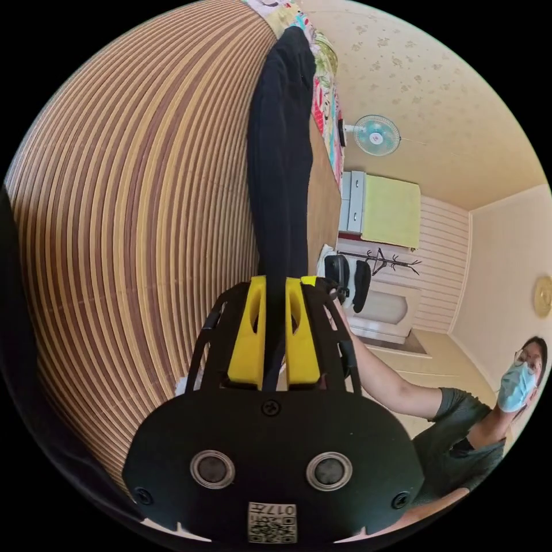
| point column 384, row 257 to point column 384, row 203 depth separation | 0.31 metres. |
| range to point column 414, row 213 | 1.65 metres. |
| dist point column 384, row 203 to point column 414, row 213 | 0.48 metres. |
